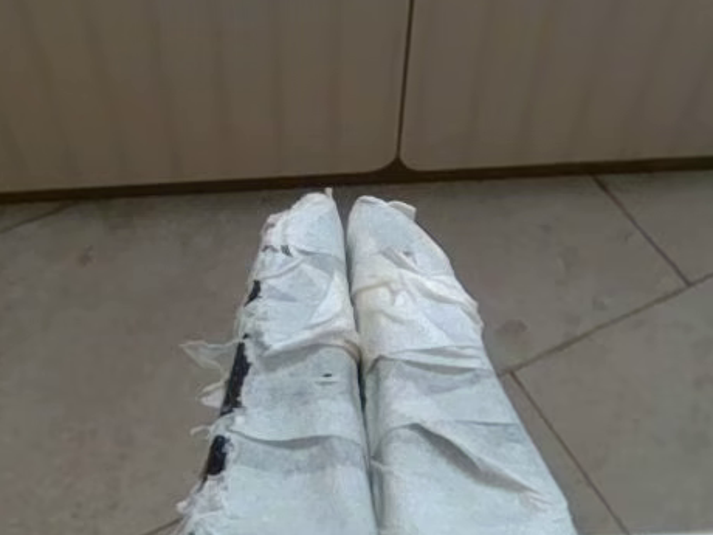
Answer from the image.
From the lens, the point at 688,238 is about 0.949 m away.
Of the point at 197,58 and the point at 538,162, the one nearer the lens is the point at 197,58.
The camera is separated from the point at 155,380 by 0.839 m.
